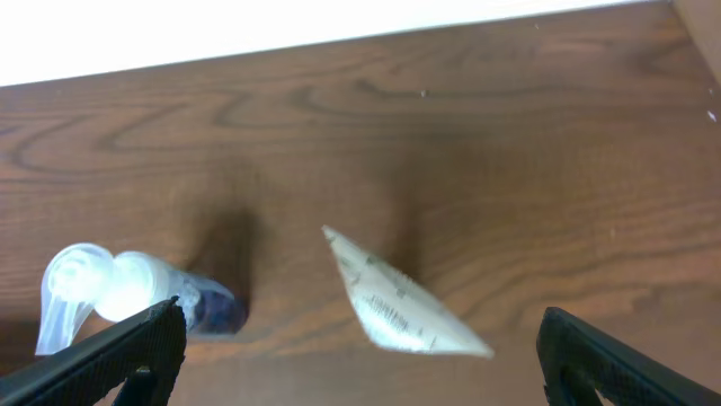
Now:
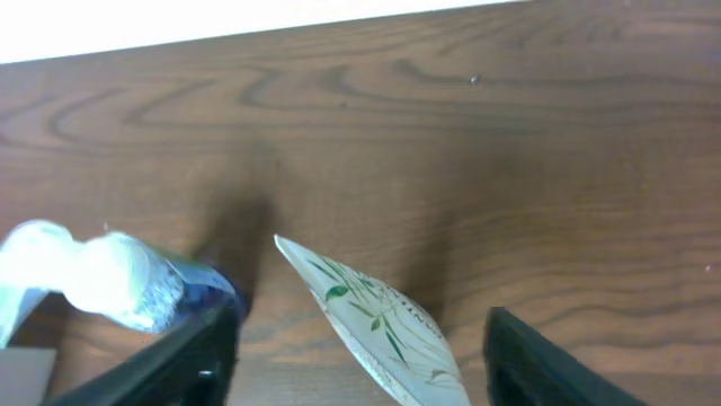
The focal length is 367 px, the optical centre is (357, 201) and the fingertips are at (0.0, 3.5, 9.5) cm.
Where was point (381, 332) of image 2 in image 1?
[408, 297]
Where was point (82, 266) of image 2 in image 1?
[118, 281]
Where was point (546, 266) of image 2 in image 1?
[495, 245]
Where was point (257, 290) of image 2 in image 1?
[253, 294]
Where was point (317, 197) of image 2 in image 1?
[297, 205]
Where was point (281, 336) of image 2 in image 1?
[280, 332]
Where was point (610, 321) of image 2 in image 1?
[547, 283]
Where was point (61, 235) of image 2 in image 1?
[103, 255]
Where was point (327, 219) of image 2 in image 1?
[309, 223]
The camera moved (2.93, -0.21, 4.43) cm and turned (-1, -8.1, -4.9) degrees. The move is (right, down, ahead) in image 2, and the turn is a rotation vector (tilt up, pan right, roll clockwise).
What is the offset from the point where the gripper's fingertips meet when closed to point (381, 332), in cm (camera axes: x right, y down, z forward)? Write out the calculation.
Same point in image 1: (408, 297)
Lens distortion: small
With the camera's turn undone = (408, 297) rotated by (1, 8.1, 4.9) degrees = (453, 299)
Parallax in x = 453 - 381 = 72 px
Pixels from centre = 453 - 357 = 96 px
Depth = (focal length · move right - pixels from centre · move ahead) / parallax = (367 · 2.93 - 96 · 4.43) / 72 = (1075.31 - 425.28) / 72 = 650.03 / 72 = 9.0 cm
Right of the camera = (x - centre x) · depth / focal length = (381 - 357) · 9.0 / 367 = 0.6 cm
Down from the camera = (y - centre y) · depth / focal length = (332 - 201) · 9.0 / 367 = 3.2 cm
From the fingertips = (right, down, depth) - fingertips = (0.6, 3.2, 9.0) - (0.0, 3.5, 9.5) = (0.6, -0.3, -0.5) cm
Would the fingertips close on that exact spot? yes
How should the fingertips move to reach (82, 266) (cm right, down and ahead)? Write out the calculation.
Same point in image 1: (118, 281)
Lens distortion: small
With the camera's turn undone = (118, 281) rotated by (1, 8.1, 4.9) degrees = (182, 252)
Parallax in x = 182 - 82 = 100 px
Pixels from centre = 182 - 357 = -175 px
Depth = (focal length · move right - pixels from centre · move ahead) / parallax = (367 · 2.93 - (-175) · 4.43) / 100 = (1075.31 - (-775.25)) / 100 = 1850.56 / 100 = 18.5 cm
Right of the camera ≈ -14.0 cm
Down from the camera ≈ 3.4 cm
From the fingertips = (right, down, depth) - fingertips = (-14.0, 3.4, 18.5) - (0.0, 3.5, 9.5) = (-14.0, -0.1, 9.0) cm
Would the fingertips close on that exact spot? no
